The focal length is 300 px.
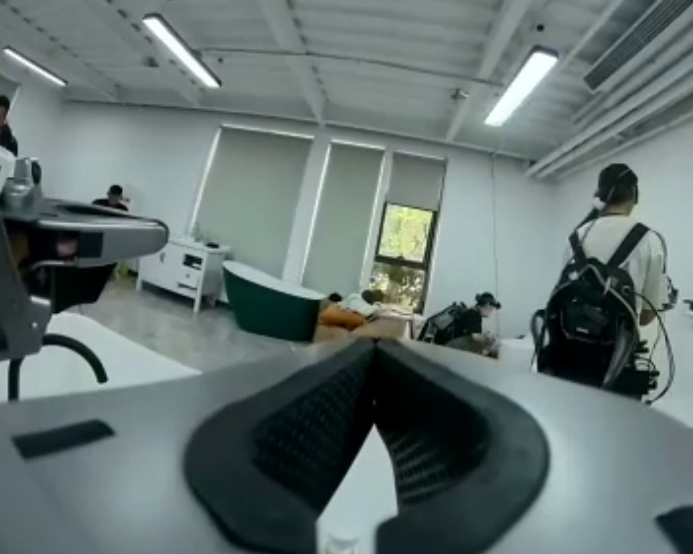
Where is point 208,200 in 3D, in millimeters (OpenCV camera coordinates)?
(-1935, -988, 3906)

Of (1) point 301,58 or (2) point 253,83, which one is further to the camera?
(2) point 253,83

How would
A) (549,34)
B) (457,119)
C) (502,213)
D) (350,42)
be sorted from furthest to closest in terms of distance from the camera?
1. (502,213)
2. (457,119)
3. (350,42)
4. (549,34)

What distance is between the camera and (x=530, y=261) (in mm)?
3197

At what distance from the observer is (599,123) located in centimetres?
166.2

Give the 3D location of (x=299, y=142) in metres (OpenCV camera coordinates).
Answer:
(-0.663, -1.744, 3.673)

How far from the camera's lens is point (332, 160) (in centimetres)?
367.4

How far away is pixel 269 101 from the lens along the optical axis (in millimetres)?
3372

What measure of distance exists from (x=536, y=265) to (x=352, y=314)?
2302 millimetres

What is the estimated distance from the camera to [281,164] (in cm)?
372.7

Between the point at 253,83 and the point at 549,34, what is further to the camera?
the point at 253,83

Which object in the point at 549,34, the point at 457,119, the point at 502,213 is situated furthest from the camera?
the point at 502,213

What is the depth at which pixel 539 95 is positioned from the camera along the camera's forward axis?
6.534 feet

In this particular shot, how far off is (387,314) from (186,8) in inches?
123.66

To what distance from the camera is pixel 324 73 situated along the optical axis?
254.8cm

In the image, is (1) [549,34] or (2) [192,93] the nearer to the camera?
(1) [549,34]

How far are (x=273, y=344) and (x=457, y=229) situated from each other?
2.427m

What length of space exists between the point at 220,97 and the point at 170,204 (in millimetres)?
1659

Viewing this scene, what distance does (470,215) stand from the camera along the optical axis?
3351mm

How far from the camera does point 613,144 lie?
1.924 meters

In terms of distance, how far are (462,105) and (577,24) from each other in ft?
3.956

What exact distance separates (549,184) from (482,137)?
3.540 ft

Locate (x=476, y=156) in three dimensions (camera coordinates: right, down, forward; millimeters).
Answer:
(1627, -1452, 3274)
